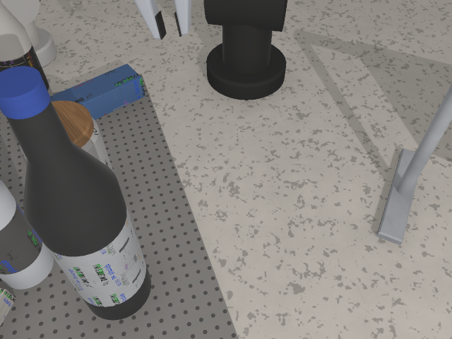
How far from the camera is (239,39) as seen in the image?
63.2 centimetres

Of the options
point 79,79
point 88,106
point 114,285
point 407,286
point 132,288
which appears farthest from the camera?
point 79,79

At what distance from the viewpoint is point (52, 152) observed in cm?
27.7

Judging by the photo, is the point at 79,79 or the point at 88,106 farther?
the point at 79,79

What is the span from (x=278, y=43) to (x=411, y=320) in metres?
0.544

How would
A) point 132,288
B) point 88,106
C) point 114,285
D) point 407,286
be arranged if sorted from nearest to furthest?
1. point 114,285
2. point 132,288
3. point 407,286
4. point 88,106

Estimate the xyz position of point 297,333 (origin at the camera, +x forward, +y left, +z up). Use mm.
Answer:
(446, -78, -179)

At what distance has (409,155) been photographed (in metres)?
0.594

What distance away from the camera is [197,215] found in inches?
21.41

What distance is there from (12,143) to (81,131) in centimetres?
25.3

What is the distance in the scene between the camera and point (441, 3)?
886 millimetres

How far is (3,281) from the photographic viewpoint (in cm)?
47.0

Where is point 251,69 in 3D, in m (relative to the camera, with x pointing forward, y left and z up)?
(0.673, -0.041, 0.164)

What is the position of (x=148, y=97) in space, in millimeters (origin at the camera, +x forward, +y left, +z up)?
(692, 131, 121)

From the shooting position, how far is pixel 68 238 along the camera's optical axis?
0.316 m

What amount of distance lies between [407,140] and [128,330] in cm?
48.1

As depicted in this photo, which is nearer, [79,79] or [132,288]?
[132,288]

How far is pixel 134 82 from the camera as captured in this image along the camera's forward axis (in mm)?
660

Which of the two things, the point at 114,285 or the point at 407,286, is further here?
the point at 407,286

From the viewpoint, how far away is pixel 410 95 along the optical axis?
0.695 m

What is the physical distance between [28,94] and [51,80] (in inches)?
21.07

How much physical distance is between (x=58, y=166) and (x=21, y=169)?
0.355 meters

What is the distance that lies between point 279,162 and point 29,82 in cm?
40.9
